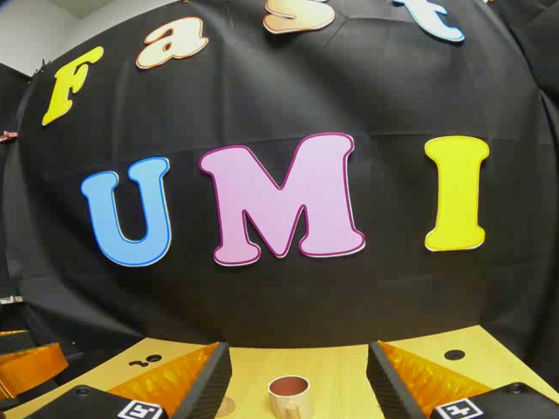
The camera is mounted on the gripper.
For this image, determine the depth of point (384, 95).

55.2cm from the camera.

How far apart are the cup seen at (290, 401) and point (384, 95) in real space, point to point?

Just about 72.0cm.

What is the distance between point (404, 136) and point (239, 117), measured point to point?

Roughly 37.7cm.

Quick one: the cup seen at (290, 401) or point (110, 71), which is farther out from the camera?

That would be point (110, 71).

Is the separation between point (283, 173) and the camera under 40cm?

no

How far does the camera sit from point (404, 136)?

It's about 55.1cm away.

